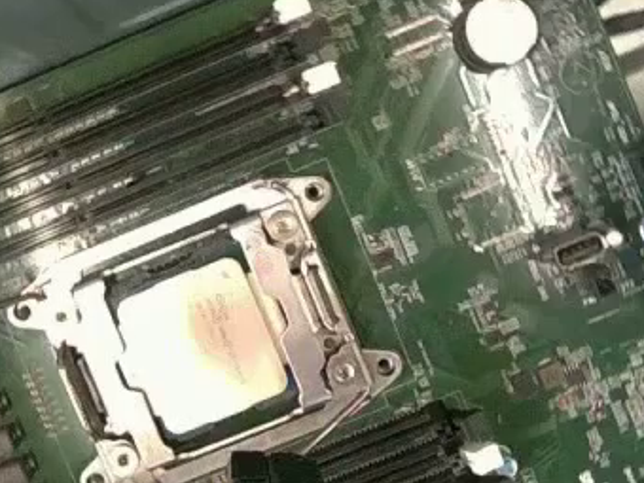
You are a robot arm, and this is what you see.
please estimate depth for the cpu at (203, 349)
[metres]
Approx. 0.219 m

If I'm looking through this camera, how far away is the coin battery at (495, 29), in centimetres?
Approx. 21.5 cm

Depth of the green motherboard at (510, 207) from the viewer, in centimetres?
Approx. 22.3 cm

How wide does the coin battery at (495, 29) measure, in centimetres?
Approx. 2.3 cm

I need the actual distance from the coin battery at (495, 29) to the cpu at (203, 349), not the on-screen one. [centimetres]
Approx. 12.5 cm

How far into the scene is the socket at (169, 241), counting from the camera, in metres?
Approx. 0.224 m

